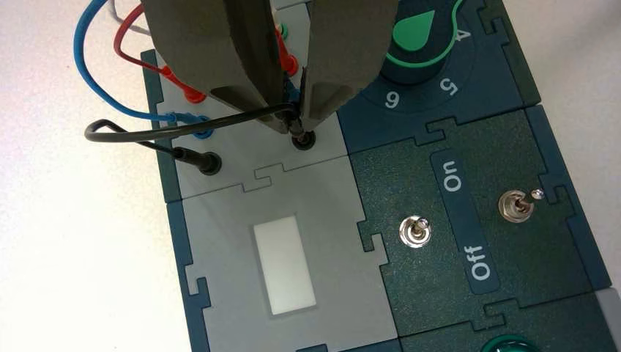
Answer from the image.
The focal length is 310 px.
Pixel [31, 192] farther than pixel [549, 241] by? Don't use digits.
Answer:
One hundred twenty-three millimetres
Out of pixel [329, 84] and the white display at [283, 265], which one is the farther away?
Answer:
The white display at [283, 265]
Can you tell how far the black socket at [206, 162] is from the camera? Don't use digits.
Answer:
One hundred seventy-three millimetres
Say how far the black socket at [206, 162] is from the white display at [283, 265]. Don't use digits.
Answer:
Seventy-one millimetres
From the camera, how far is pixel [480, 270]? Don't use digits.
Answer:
One hundred fifty-nine millimetres
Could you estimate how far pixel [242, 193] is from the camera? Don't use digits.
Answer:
One hundred seventy-six millimetres
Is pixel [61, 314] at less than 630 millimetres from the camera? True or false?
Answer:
True
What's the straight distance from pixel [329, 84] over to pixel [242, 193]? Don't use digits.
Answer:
One hundred six millimetres
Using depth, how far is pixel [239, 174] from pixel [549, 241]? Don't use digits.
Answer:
One hundred sixty-eight millimetres
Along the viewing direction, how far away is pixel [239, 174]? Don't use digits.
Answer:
One hundred seventy-eight millimetres
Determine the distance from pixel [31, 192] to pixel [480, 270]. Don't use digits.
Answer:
Three hundred sixty-seven millimetres
